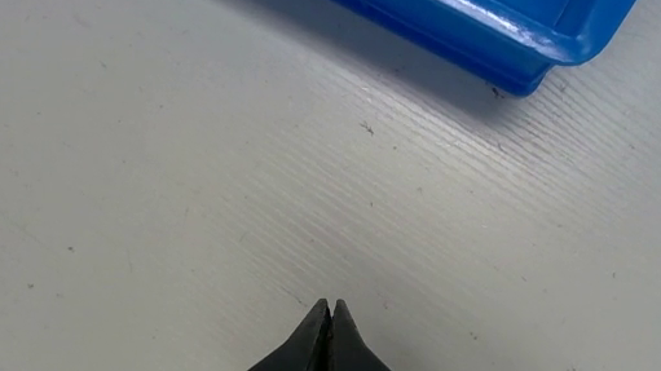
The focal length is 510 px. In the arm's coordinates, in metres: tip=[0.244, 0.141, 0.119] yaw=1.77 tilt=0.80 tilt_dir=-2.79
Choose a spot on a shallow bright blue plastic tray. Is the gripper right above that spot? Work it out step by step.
Shallow bright blue plastic tray: at (549, 7)
Spot straight below the gripper: (372, 266)
Error right in the picture ≈ 0.077 m
Error up in the picture ≈ 0.120 m
Picture right, in the arm's axes = (cos(yaw), sin(yaw)) = (cos(1.77), sin(1.77)) = (-0.198, 0.980)
Picture up, in the arm's axes = (-sin(yaw), cos(yaw)) = (-0.980, -0.198)
Move = error right · picture right + error up · picture up = 0.077 · (-0.198, 0.980) + 0.120 · (-0.980, -0.198) = (-0.133, 0.052) m
Goal = tip + move = (0.244, 0.141) + (-0.133, 0.052) = (0.111, 0.193) m
Distance to move = √((-0.133)² + 0.052²) = 0.143 m
Lined up (within 0.02 m)? 0.143 ≥ 0.02, so no
